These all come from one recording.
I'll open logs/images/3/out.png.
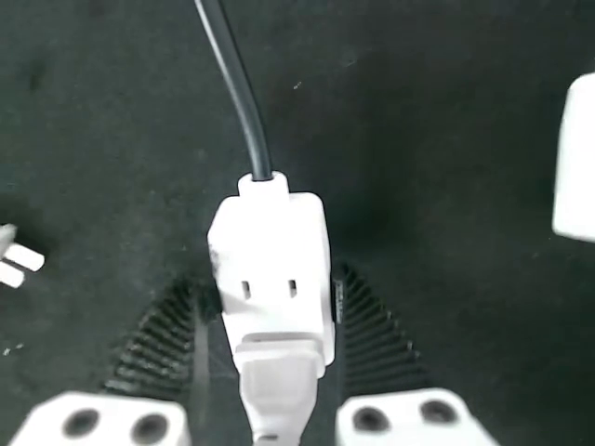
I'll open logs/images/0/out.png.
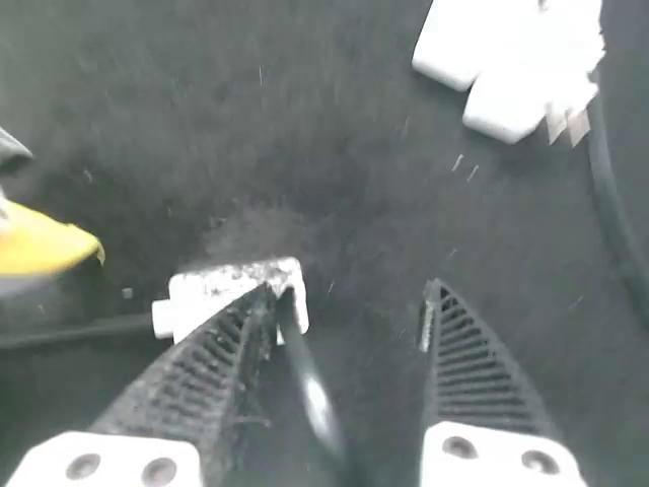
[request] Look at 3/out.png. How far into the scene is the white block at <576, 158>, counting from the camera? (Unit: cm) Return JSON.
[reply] {"estimate_cm": 14.1}
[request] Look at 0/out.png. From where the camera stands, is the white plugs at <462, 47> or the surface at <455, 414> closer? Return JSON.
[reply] {"estimate": "surface at <455, 414>"}
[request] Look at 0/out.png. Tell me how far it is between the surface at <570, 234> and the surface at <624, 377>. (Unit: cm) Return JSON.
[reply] {"estimate_cm": 6.6}
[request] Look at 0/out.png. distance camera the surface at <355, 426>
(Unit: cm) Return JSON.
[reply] {"estimate_cm": 18.7}
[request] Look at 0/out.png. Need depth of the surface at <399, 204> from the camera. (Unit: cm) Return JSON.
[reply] {"estimate_cm": 20.1}
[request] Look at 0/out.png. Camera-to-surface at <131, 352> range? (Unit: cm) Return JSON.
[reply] {"estimate_cm": 18.2}
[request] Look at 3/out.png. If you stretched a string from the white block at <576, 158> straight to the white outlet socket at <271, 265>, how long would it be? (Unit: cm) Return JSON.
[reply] {"estimate_cm": 10.9}
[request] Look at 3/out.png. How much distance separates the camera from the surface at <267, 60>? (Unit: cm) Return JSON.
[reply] {"estimate_cm": 14.7}
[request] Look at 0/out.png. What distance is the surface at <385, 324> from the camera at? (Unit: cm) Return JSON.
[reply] {"estimate_cm": 19.4}
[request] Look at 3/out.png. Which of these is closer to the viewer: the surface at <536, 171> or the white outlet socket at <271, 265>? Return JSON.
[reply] {"estimate": "white outlet socket at <271, 265>"}
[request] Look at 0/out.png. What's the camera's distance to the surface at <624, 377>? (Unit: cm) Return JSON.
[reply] {"estimate_cm": 20.2}
